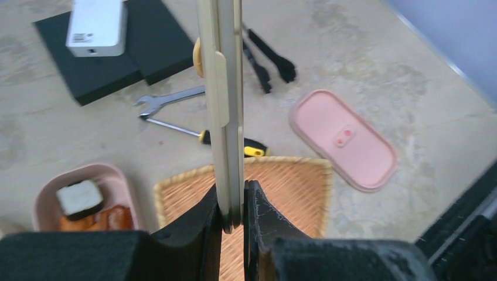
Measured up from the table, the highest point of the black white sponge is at 0.043 m.
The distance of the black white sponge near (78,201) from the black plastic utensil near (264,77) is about 0.301 m.
